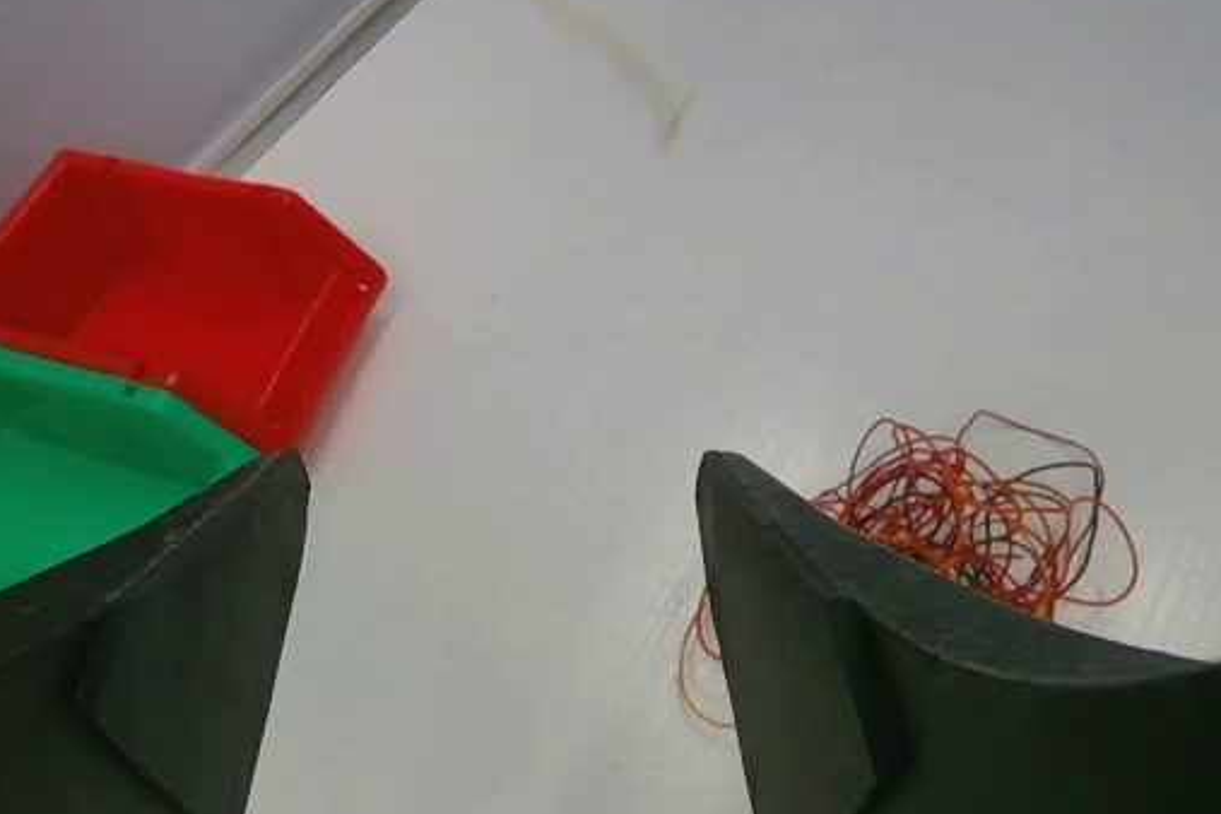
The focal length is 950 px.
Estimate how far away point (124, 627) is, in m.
0.084
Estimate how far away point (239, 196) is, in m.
0.467
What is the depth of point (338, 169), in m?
0.580
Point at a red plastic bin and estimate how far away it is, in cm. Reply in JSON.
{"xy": [205, 290], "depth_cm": 52.7}
